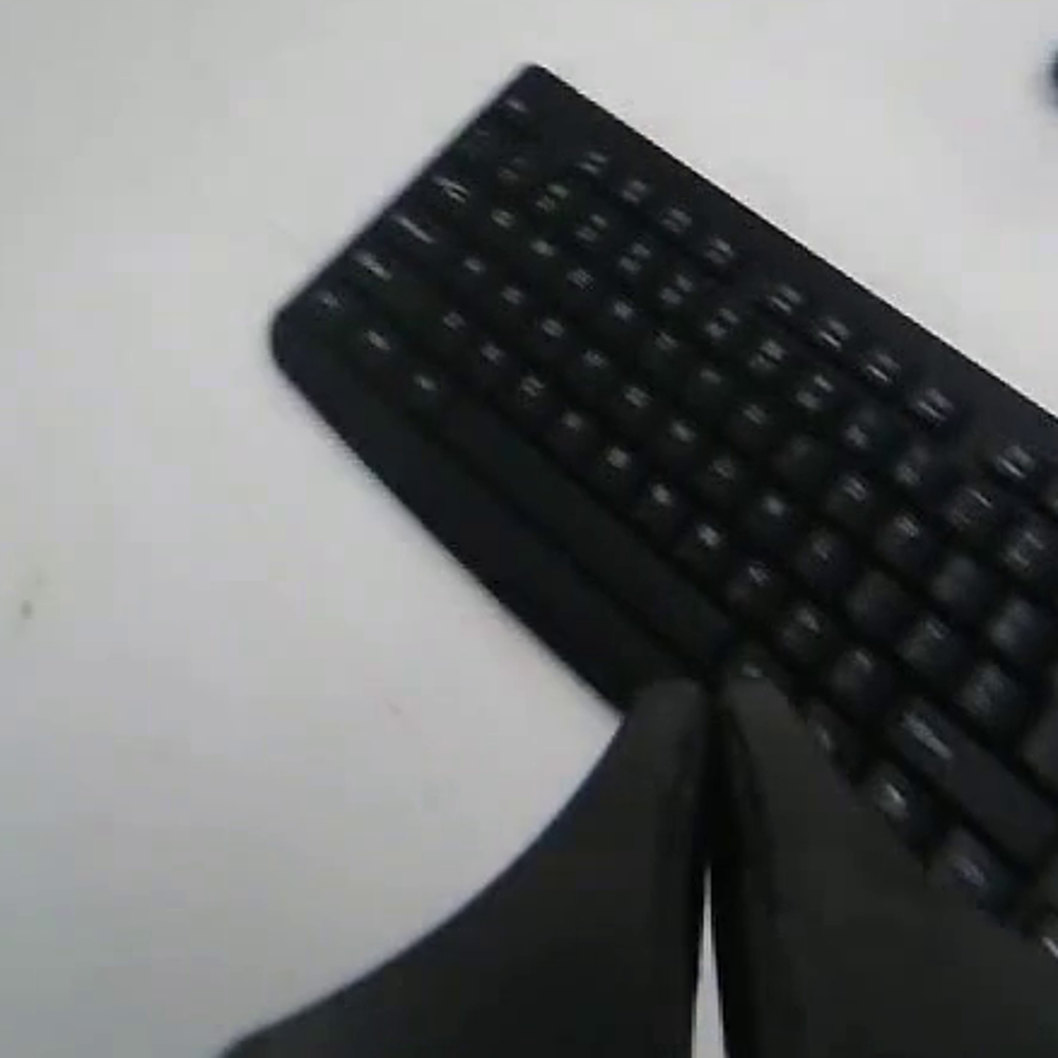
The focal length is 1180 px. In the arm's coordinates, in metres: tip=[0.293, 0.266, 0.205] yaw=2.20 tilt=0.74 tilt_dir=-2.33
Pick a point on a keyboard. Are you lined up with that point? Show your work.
Keyboard: pixel (688, 447)
Going straight down, the gripper lands at: (810, 910)
Offset right in the image ≈ -0.032 m
Offset up in the image ≈ 0.130 m
Image right, in the arm's axes = (cos(yaw), sin(yaw)) = (cos(2.20), sin(2.20)) = (-0.589, 0.808)
Image up, in the arm's axes = (-sin(yaw), cos(yaw)) = (-0.808, -0.589)
Move = offset right · image right + offset up · image up = -0.032 · (-0.589, 0.808) + 0.130 · (-0.808, -0.589) = (-0.086, -0.102) m
Target = tip + move = (0.293, 0.266) + (-0.086, -0.102) = (0.207, 0.164) m
Length of the move = √((-0.086)² + (-0.102)²) = 0.133 m
Lined up (within 0.02 m)? 0.133 ≥ 0.02, so no
